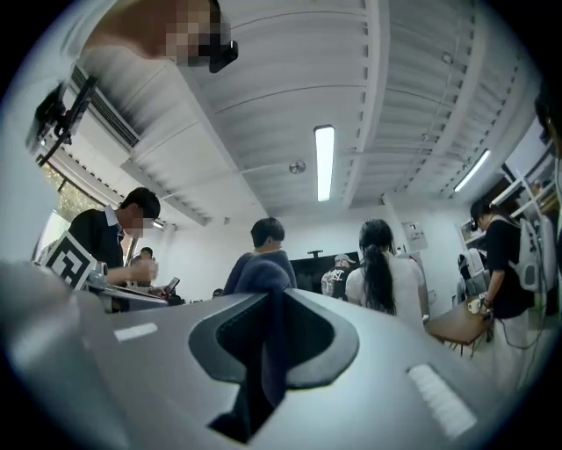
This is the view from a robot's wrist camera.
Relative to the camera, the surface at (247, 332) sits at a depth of 7.2 cm.
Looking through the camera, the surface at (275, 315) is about 9.7 cm away.
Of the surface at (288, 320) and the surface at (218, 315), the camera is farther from the surface at (288, 320).
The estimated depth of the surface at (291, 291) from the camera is 9.8 cm.
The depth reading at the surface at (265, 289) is 9.8 cm.
